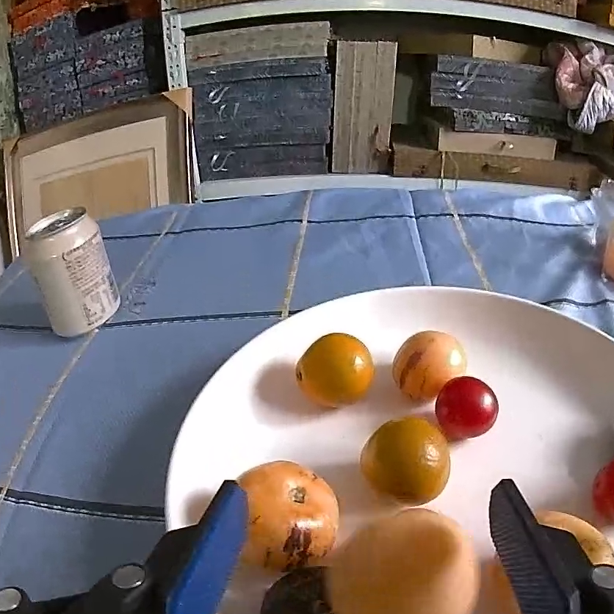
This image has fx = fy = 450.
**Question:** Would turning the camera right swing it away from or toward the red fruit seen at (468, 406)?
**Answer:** toward

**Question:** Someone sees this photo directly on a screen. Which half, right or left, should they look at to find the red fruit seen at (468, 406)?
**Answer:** right

